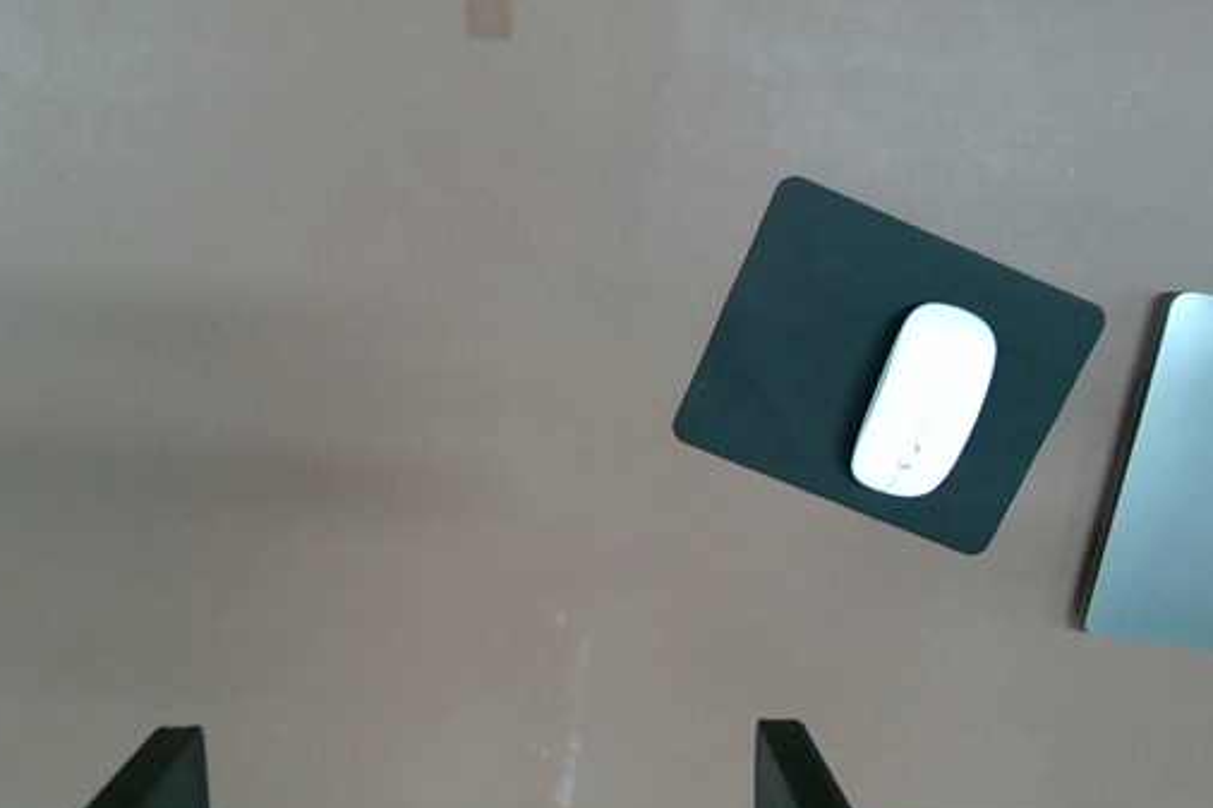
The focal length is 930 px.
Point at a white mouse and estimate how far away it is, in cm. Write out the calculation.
Pixel: (924, 396)
Opposite edges: (891, 494), (962, 311)
Apparent span = √((962 − 891)² + (494 − 311)²) = 196 px
True span ≈ 11.0 cm
Distance from the camera = focal length × true span / apparent span = 930 × 11.0 / 196 = 52.2 cm
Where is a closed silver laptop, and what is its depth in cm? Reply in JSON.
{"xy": [1211, 523], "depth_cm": 54.4}
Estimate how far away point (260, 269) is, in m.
0.520
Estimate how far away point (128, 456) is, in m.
0.543
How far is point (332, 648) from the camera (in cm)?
56.9
